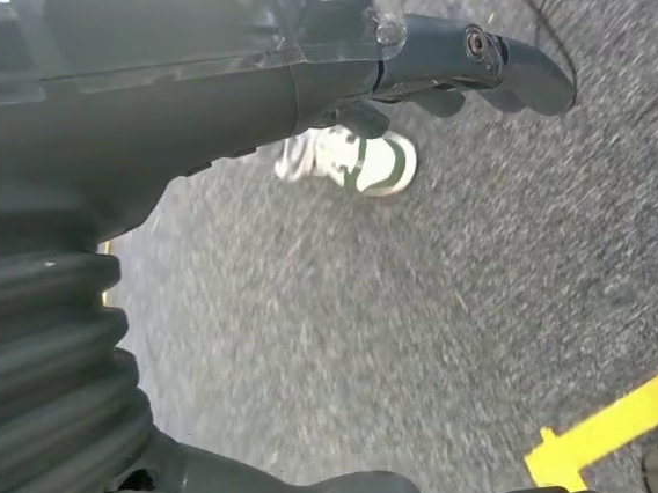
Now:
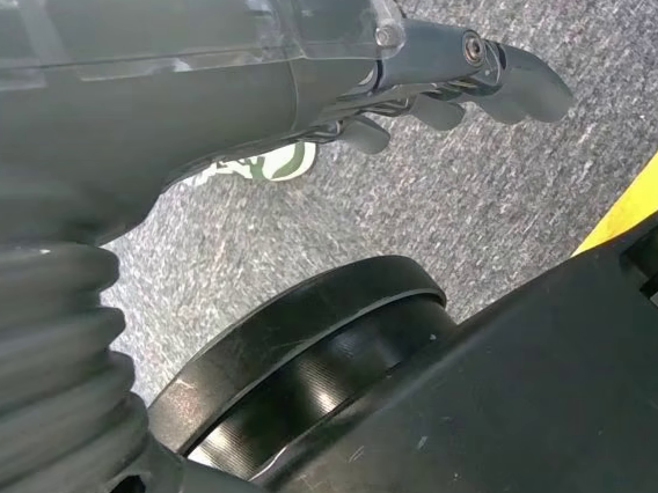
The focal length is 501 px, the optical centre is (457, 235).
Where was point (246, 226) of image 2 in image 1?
[325, 229]
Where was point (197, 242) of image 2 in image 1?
[274, 231]
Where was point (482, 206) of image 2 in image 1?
[584, 279]
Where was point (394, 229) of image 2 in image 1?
[479, 276]
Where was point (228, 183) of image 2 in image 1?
[318, 183]
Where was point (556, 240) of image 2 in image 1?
out of view
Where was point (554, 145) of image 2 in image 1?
out of view
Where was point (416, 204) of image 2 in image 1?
[510, 256]
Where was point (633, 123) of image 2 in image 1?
out of view
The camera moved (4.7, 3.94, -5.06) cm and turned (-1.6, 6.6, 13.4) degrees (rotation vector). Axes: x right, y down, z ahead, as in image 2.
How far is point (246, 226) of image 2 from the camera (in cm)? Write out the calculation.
Match in image 1: (325, 229)
Lens distortion: small
Without the rotation = (325, 229) rotated by (1.6, -6.6, -13.4) degrees = (262, 253)
Shift in y = 253 - 226 = 27 px
Pixels from centre = 253 - 235 = 18 px
Depth = (focal length · move down - pixels from centre · move ahead) / shift = (501 · 3.94 - 18 · (-5.06)) / 27 = (1973.94 - (-91.08)) / 27 = 2065.02 / 27 = 76.5 cm
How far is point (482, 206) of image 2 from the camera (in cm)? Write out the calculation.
Match in image 1: (584, 279)
Lens distortion: small
Without the rotation = (584, 279) rotated by (1.6, -6.6, -13.4) degrees = (529, 241)
Shift in x = 529 - 482 = 47 px
Pixels from centre = 529 - 457 = 72 px
Depth = (focal length · move right - pixels from centre · move ahead) / shift = (501 · 4.7 - 72 · (-5.06)) / 47 = (2354.7 - (-364.32)) / 47 = 2719.02 / 47 = 57.9 cm
